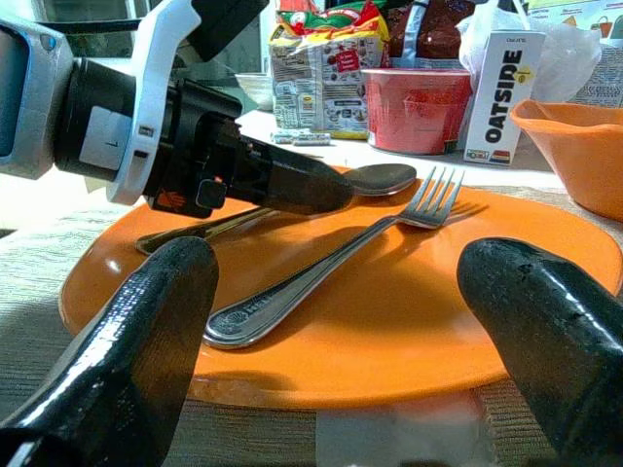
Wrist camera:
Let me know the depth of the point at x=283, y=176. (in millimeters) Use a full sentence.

Looking through the camera, the point at x=283, y=176 is about 187 mm away.

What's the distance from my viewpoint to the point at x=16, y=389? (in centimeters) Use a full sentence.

The distance from the camera to the point at x=16, y=389 is 11.4 cm.

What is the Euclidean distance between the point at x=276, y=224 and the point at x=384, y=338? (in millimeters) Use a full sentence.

The point at x=384, y=338 lies at a distance from the point at x=276, y=224 of about 104 mm.

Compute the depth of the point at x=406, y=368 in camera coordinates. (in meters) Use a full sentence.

The point at x=406, y=368 sits 0.113 m from the camera.

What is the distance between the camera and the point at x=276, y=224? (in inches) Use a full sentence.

The distance between the lens and the point at x=276, y=224 is 8.5 in.

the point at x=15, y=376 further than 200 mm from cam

No.

